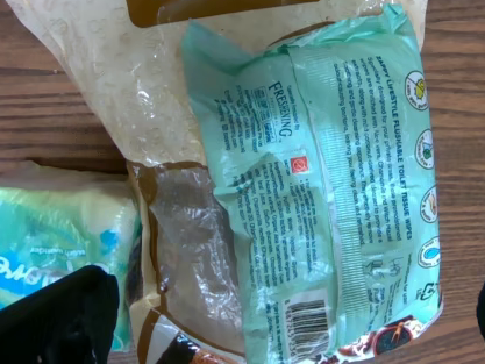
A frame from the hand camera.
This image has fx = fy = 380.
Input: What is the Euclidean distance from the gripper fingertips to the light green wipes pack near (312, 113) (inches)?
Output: 2.0 in
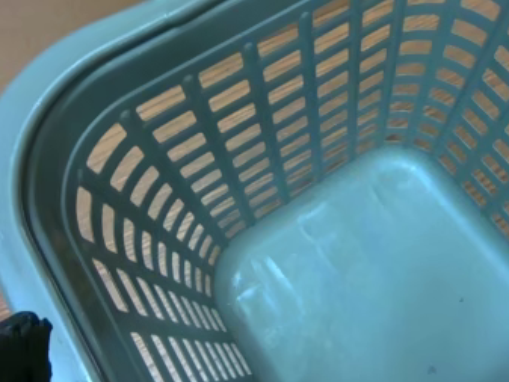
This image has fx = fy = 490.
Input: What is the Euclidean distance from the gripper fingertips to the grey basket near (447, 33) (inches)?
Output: 10.1 in
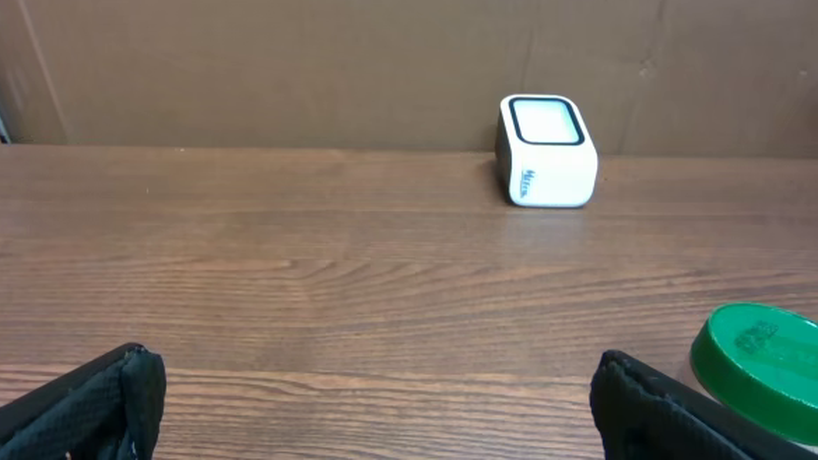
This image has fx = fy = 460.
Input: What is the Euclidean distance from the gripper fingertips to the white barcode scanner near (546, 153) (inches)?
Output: 16.9 in
